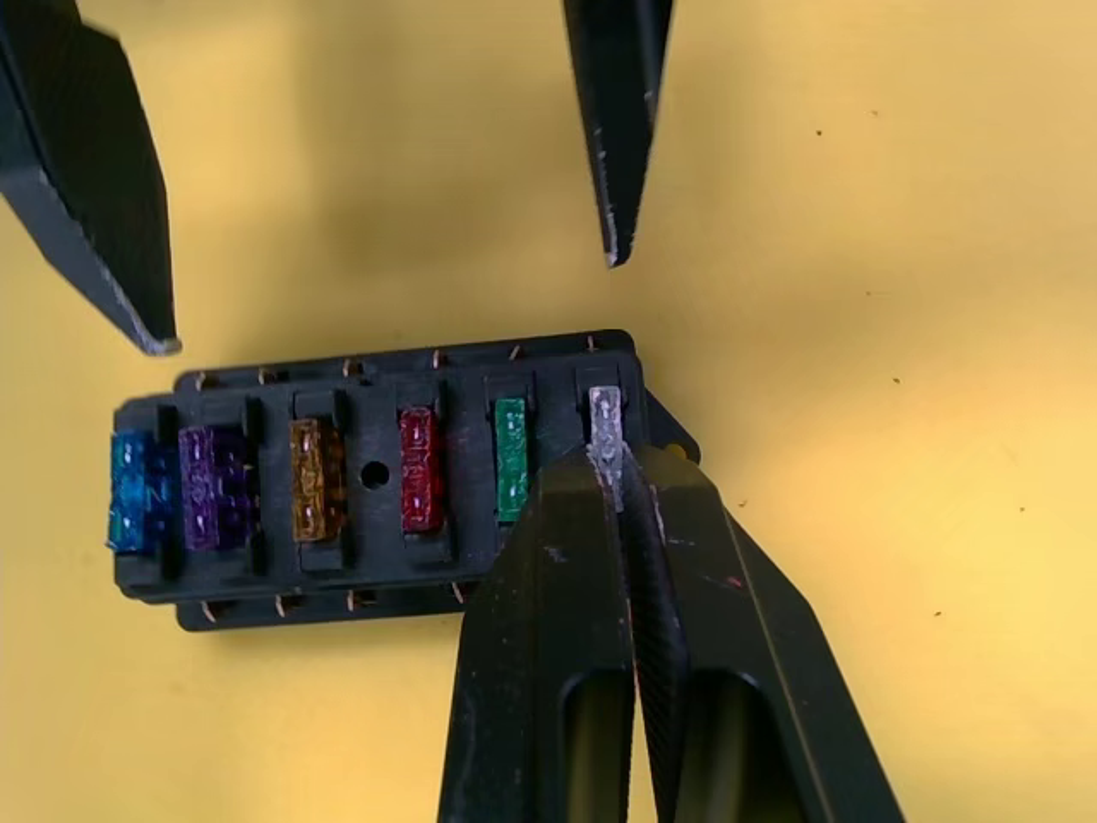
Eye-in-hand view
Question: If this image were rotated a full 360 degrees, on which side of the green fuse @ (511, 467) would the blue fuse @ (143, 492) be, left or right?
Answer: left

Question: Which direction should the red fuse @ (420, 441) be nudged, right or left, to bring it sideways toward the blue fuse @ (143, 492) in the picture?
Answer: left

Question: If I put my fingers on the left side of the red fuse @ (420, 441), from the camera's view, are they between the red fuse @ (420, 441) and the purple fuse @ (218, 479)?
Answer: yes

